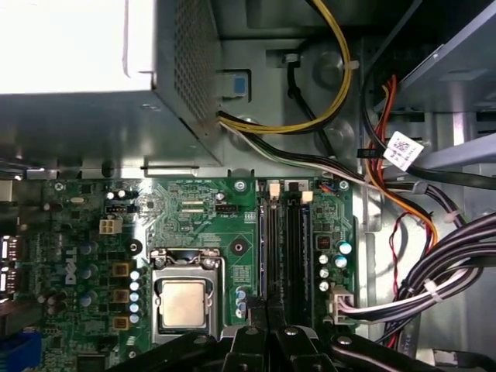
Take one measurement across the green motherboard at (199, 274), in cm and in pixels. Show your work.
Actual span ≈ 23.2 cm
Opposite edges: (27, 276), (354, 273)
Span in the image = √((354 − 27)² + (276 − 273)²) = 327 px
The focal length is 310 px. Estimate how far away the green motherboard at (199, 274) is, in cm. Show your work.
Distance from the camera = focal length × actual span / span in the image = 310 × 23.2 / 327 = 22.0 cm
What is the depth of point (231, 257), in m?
0.215
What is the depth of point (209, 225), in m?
0.217
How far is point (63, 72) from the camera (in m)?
0.080
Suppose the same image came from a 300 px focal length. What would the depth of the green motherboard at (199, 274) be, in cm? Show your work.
Distance from the camera = focal length × actual span / span in the image = 300 × 23.2 / 327 = 21.3 cm
